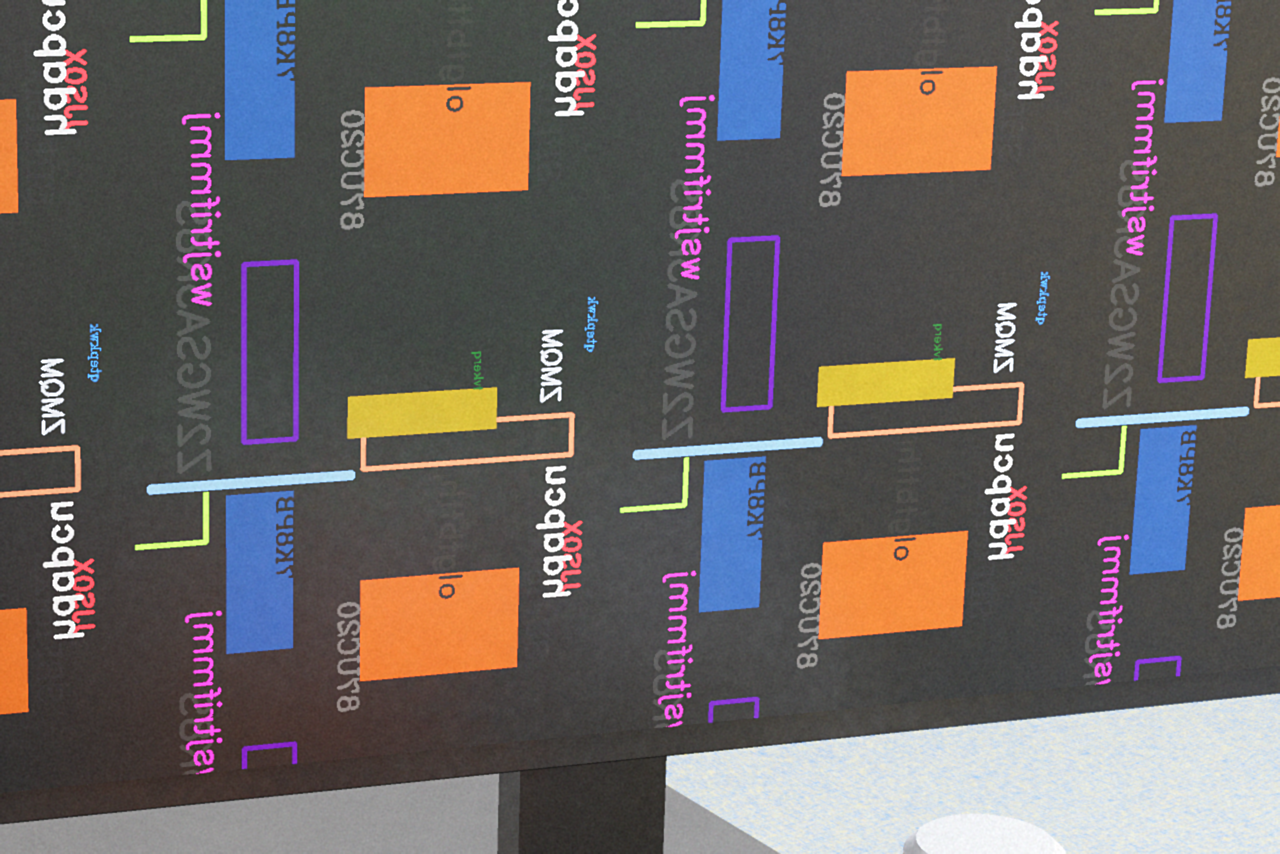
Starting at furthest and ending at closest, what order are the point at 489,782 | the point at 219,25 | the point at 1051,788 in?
the point at 1051,788, the point at 489,782, the point at 219,25

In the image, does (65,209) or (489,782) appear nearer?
(65,209)

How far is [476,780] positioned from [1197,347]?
0.415m

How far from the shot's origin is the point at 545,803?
1.208 meters

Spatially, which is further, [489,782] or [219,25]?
[489,782]

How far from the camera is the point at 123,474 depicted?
111.1 centimetres

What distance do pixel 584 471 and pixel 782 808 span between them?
2.534 meters

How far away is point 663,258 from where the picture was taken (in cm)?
115.3

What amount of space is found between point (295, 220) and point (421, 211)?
42mm

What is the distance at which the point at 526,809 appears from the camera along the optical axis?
1206 millimetres

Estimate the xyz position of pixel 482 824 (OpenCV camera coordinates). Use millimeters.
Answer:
(-67, 168, 1440)

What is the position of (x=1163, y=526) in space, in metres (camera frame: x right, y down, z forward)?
(0.192, 0.037, 1.249)

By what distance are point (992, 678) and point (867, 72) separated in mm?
234

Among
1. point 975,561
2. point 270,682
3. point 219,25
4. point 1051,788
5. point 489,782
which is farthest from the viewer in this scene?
point 1051,788

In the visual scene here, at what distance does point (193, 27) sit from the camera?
107.7 centimetres

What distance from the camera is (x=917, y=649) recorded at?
48.38 inches

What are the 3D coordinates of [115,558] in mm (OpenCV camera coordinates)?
(-172, 43, 1118)

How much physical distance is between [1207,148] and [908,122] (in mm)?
118

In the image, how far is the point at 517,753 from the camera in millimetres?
1188

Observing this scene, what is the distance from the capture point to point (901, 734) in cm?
388.0

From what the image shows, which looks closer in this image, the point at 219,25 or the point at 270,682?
the point at 219,25

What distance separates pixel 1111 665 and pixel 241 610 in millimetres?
332

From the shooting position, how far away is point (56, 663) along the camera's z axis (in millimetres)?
1121
